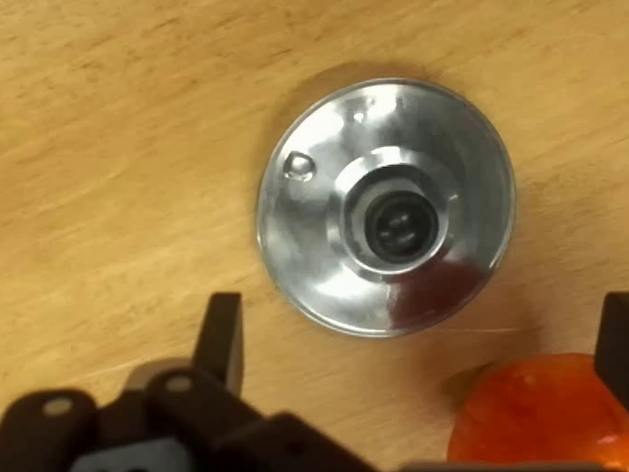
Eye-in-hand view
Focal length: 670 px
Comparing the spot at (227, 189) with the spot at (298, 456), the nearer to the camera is the spot at (298, 456).
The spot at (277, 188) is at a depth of 22.8 centimetres.
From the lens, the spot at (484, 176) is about 23.4 centimetres away.
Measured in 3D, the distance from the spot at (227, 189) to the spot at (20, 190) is 6.9 centimetres.
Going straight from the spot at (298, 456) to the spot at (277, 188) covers 14.8 centimetres.
